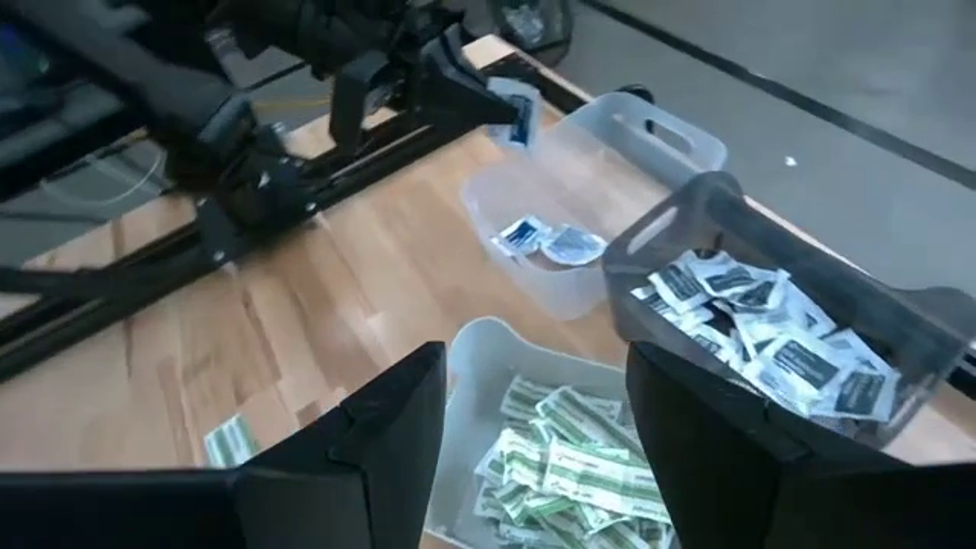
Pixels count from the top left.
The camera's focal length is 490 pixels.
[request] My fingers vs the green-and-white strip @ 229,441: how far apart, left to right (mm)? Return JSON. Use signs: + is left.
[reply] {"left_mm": 239}
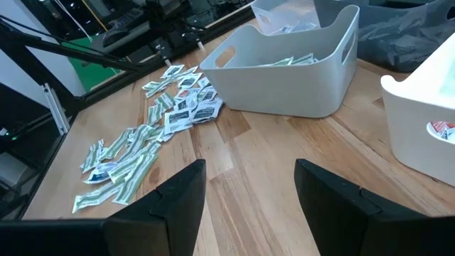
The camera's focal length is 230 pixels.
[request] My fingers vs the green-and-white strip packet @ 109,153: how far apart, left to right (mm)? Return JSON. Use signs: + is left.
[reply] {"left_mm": 234}
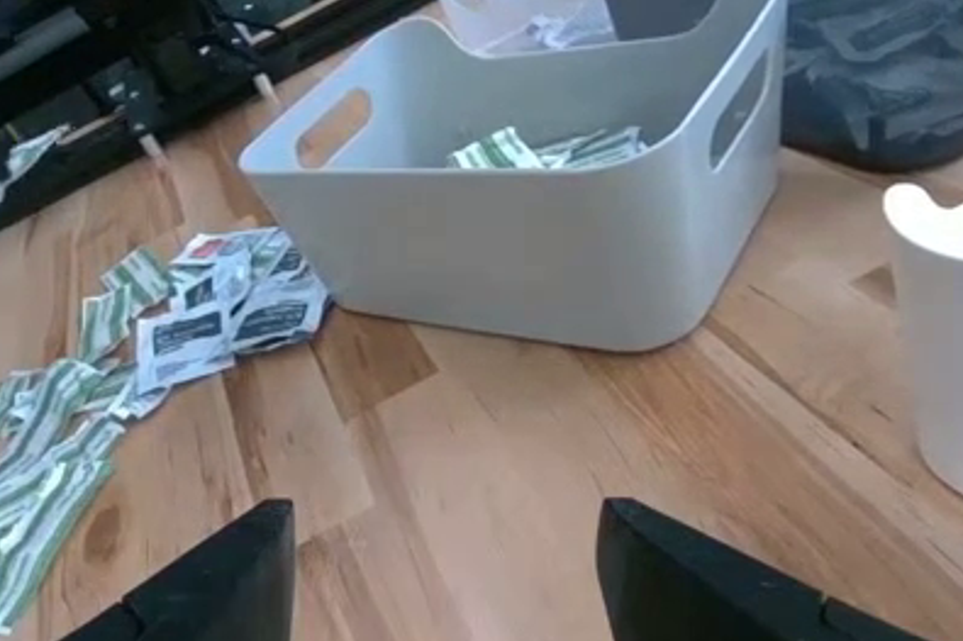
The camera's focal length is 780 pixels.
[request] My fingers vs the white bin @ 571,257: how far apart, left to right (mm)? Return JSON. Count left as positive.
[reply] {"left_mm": -52}
